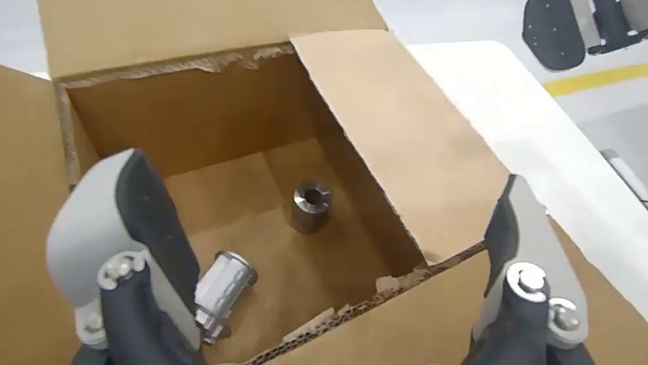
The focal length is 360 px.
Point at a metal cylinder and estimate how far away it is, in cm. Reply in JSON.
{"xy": [310, 201], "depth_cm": 37.7}
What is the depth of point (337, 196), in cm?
43.0
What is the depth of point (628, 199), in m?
0.537
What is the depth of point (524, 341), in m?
0.076
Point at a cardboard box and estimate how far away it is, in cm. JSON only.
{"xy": [253, 74], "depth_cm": 34.1}
